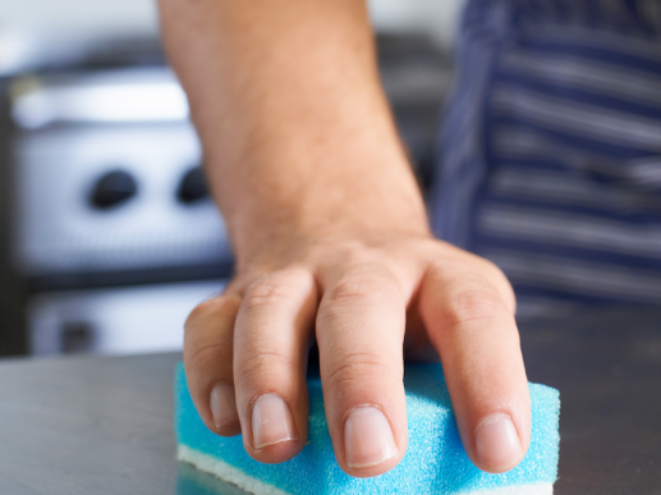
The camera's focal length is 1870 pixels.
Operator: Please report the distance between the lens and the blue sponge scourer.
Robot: 21.5 in
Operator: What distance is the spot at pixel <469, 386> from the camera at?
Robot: 21.5 in
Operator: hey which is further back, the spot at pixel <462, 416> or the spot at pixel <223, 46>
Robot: The spot at pixel <223, 46>
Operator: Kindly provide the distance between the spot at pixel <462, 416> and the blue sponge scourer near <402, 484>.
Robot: 1.1 in
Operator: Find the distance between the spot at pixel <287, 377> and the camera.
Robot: 21.5 in
